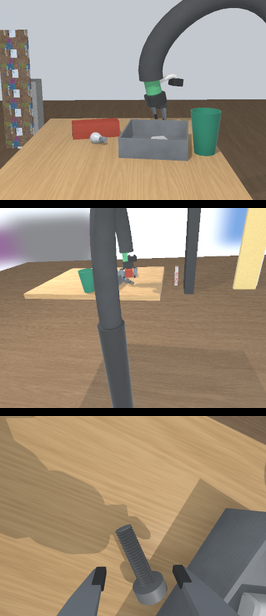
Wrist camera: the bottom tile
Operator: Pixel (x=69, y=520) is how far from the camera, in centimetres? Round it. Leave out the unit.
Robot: 13
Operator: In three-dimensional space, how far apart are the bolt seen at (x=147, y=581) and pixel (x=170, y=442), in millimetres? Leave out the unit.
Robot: 128
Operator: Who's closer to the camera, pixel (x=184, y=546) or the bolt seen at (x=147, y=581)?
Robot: bolt seen at (x=147, y=581)
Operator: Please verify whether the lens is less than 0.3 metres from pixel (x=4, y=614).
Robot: yes
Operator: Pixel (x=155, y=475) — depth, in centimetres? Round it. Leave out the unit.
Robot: 13
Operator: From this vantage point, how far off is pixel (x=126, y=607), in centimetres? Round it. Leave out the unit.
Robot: 15
